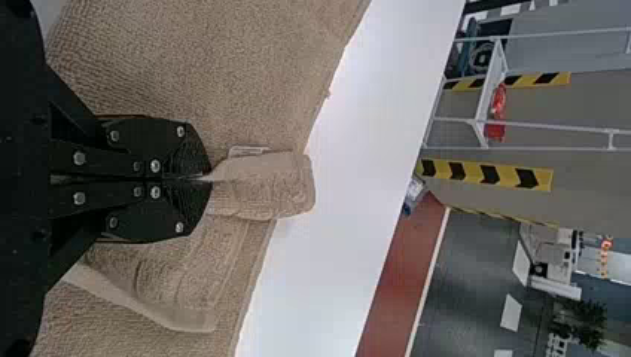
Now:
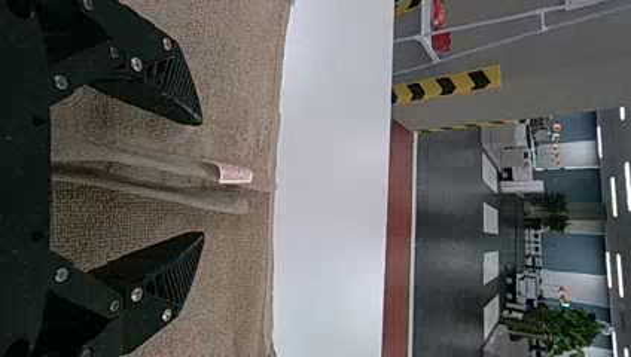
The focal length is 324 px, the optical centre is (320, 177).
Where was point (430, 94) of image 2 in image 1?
[471, 178]
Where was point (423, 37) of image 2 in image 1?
[476, 123]
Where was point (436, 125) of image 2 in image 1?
[472, 207]
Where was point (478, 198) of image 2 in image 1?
[502, 286]
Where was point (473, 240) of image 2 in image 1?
[487, 331]
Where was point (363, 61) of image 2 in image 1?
[366, 201]
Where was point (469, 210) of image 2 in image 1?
[488, 296]
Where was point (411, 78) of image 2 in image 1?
[454, 156]
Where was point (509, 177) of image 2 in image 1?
[543, 273]
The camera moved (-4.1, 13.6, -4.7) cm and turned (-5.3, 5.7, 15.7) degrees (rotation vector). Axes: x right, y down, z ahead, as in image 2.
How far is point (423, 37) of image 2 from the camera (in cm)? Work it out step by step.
Match in image 1: (476, 123)
Lens distortion: small
With the camera's turn undone = (476, 123) rotated by (5.3, -5.7, -15.7) degrees = (418, 59)
Disparity in y = 59 - 37 = 22 px
Pixels from centre = 59 - 177 = -118 px
Depth = (focal length * move down - pixels from centre * move ahead) / disparity = (324 * 13.6 - (-118) * (-4.7)) / 22 = (4406.4 - 554.6) / 22 = 3851.8 / 22 = 175.1 cm
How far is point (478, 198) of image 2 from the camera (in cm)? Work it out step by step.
Match in image 1: (502, 286)
Lens distortion: small
With the camera's turn undone = (502, 286) rotated by (5.3, -5.7, -15.7) degrees = (476, 204)
Disparity in y = 204 - 198 = 6 px, too small to triangulate
Depth ≈ 556.7 cm
